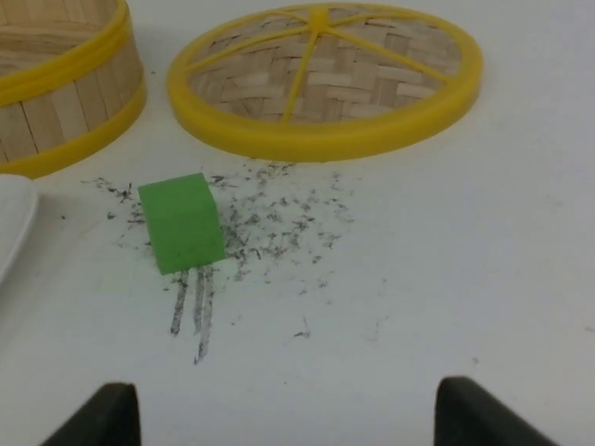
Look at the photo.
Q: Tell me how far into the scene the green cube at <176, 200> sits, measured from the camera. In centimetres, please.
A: 34.8 centimetres
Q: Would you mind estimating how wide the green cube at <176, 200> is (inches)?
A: 1.3 inches
